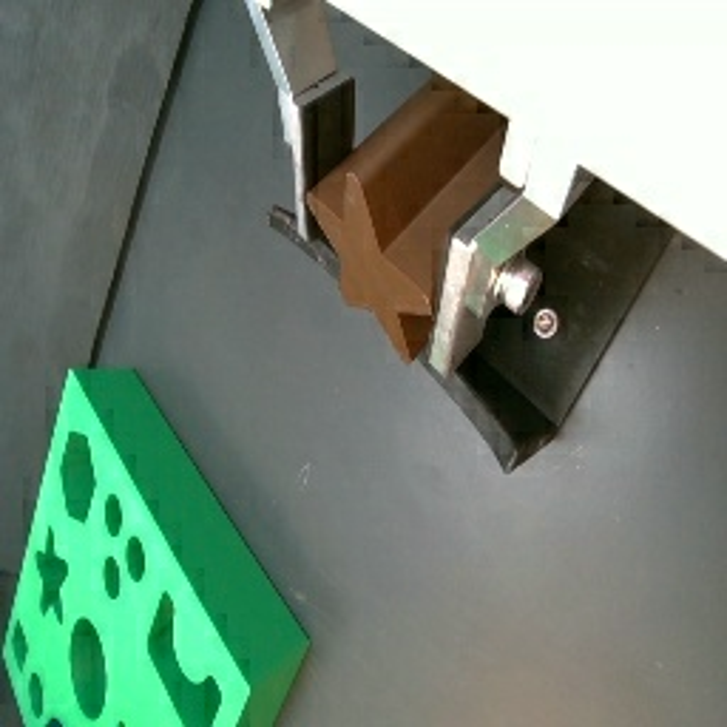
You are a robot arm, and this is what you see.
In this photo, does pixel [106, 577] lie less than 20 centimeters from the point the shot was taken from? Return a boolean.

false

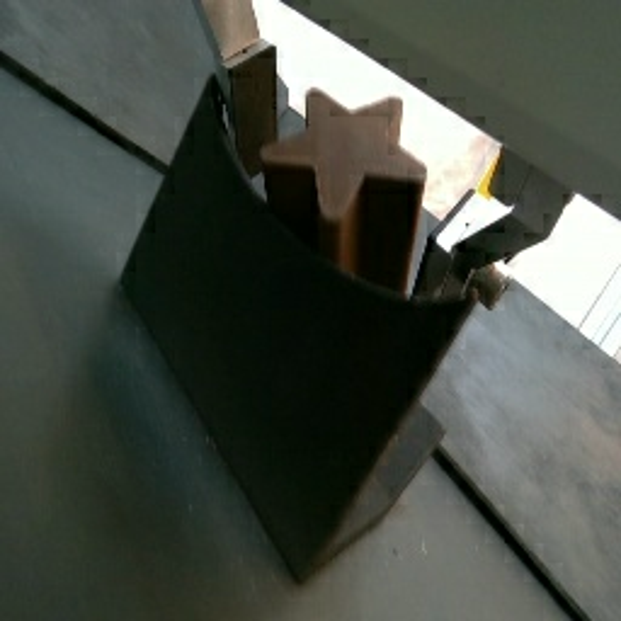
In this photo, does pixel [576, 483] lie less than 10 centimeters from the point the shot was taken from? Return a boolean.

false

